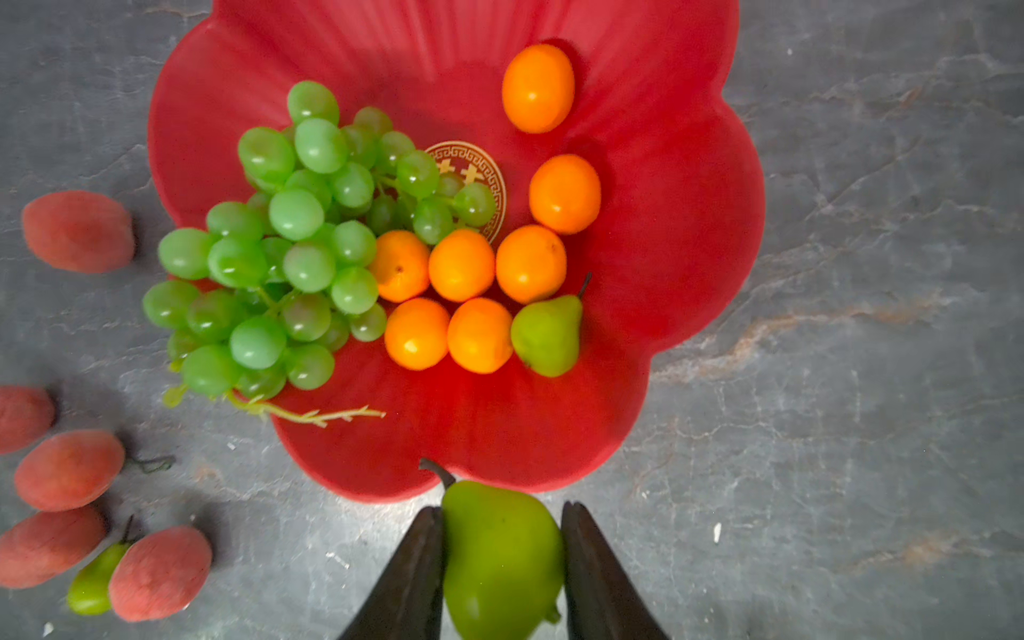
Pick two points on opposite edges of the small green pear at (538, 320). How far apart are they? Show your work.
Real size ≈ 2.7 cm
Endpoints: (515, 317), (579, 327)
Size in pixels = √((579 - 515)² + (327 - 317)²) = 65 px
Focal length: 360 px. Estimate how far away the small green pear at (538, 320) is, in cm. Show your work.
Distance = focal length × real size / size in pixels = 360 × 2.7 / 65 = 15.0 cm
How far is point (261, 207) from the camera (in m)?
0.158
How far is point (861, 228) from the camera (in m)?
0.161
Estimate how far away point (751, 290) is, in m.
0.169
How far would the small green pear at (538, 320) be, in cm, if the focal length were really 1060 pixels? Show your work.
Distance = focal length × real size / size in pixels = 1060 × 2.7 / 65 = 44.0 cm
